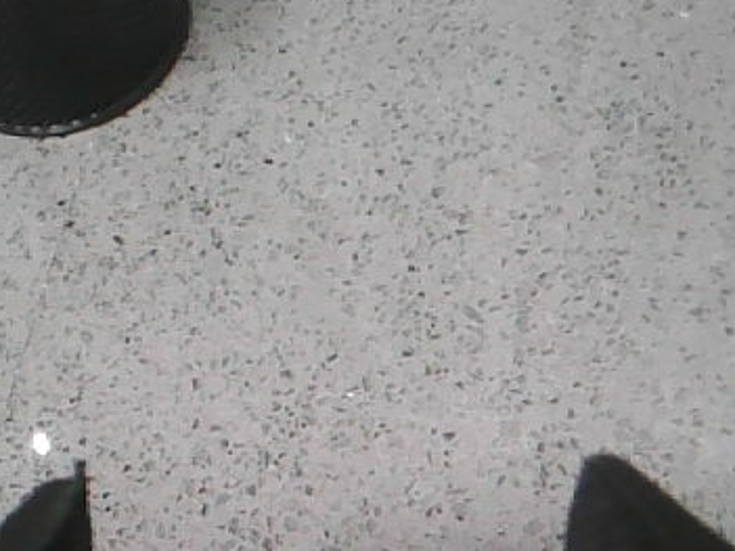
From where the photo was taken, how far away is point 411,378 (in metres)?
0.258

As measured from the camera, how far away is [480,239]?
0.900 ft

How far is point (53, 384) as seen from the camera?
27.4 centimetres

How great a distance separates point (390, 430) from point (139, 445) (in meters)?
0.065

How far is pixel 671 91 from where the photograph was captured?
0.945 feet

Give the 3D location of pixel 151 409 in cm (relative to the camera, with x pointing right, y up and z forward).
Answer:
(-5.6, -3.5, 26.5)

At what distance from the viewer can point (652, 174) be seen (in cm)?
27.6

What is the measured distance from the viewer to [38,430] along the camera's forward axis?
0.268m

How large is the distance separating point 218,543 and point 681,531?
16.8 centimetres

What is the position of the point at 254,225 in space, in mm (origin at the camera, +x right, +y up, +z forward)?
(-32, 14, 289)

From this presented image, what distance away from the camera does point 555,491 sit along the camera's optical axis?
238 mm

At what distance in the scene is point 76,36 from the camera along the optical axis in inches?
11.64

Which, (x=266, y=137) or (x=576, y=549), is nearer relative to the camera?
(x=576, y=549)

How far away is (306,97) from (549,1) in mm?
79

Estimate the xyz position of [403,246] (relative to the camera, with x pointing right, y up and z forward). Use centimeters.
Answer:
(1.0, 0.8, 27.8)

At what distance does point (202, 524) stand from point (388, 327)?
0.068 meters

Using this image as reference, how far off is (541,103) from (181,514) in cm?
15.0

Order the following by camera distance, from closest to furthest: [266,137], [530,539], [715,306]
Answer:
1. [530,539]
2. [715,306]
3. [266,137]

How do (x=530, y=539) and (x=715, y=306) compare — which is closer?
(x=530, y=539)

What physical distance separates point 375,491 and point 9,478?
96 millimetres

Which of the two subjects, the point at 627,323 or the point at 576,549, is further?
the point at 627,323

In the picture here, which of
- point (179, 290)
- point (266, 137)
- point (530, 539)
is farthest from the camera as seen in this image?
point (266, 137)

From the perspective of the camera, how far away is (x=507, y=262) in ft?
0.885
